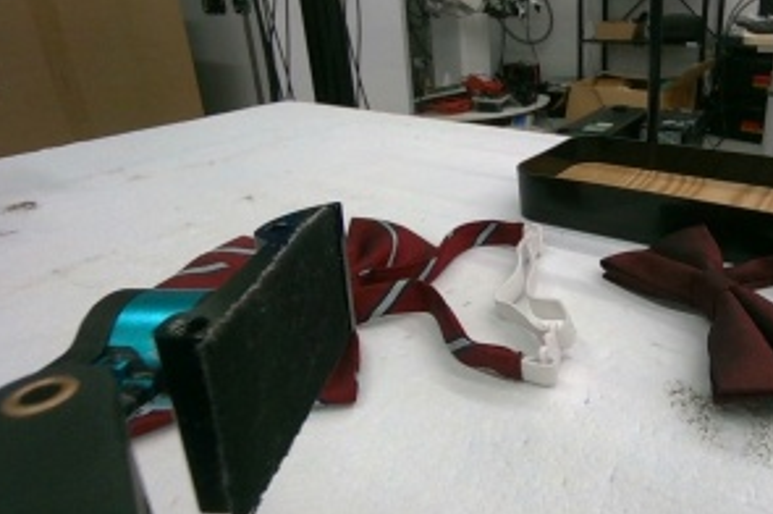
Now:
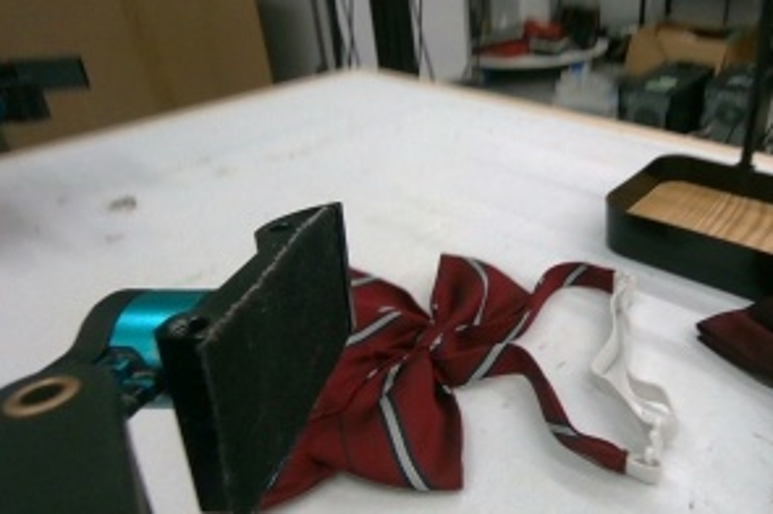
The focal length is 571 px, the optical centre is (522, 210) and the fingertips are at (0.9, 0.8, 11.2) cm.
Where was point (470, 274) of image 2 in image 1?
[379, 231]
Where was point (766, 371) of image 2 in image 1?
[663, 290]
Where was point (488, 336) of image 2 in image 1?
[391, 275]
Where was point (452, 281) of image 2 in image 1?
[360, 239]
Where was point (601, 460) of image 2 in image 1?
[498, 368]
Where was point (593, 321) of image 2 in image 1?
[502, 270]
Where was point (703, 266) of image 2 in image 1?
[614, 223]
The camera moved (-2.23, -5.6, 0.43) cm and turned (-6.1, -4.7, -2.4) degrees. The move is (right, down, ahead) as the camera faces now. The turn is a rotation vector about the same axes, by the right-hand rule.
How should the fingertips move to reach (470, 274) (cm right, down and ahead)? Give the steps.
Match in image 1: (379, 231)
Lens distortion: small
Corrected for the turn = (379, 231) rotated by (6.1, 4.7, 2.4) degrees = (428, 165)
Shift in y = 165 - 274 = -109 px
Pixels from centre = 165 - 210 = -45 px
Depth = (focal length * move down - pixels from centre * move ahead) / shift = (571 * (-5.6) - (-45) * 0.43) / (-109) = (-3197.6 - (-19.35)) / (-109) = -3178.25 / (-109) = 29.2 cm
Right of the camera = (x - centre x) * depth / focal length = (470 - 522) * 29.2 / 571 = -2.7 cm
Down from the camera = (y - centre y) * depth / focal length = (274 - 210) * 29.2 / 571 = 3.3 cm
From the fingertips = (right, down, depth) - fingertips = (-2.7, 3.3, 29.2) - (0.9, 0.8, 11.2) = (-3.6, 2.5, 18.0) cm
Would the fingertips close on that exact spot? no
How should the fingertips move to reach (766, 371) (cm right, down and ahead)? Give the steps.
Match in image 1: (663, 290)
Lens distortion: small
Corrected for the turn = (663, 290) rotated by (6.1, 4.7, 2.4) degrees = (710, 237)
Shift in y = 237 - 371 = -134 px
Pixels from centre = 237 - 210 = 27 px
Depth = (focal length * move down - pixels from centre * move ahead) / shift = (571 * (-5.6) - 27 * 0.43) / (-134) = (-3197.6 - 11.61) / (-134) = -3209.21 / (-134) = 23.9 cm
Right of the camera = (x - centre x) * depth / focal length = (766 - 522) * 23.9 / 571 = 10.2 cm
Down from the camera = (y - centre y) * depth / focal length = (371 - 210) * 23.9 / 571 = 6.7 cm
From the fingertips = (right, down, depth) - fingertips = (10.2, 6.7, 23.9) - (0.9, 0.8, 11.2) = (9.3, 5.9, 12.7) cm
Would the fingertips close on that exact spot? no
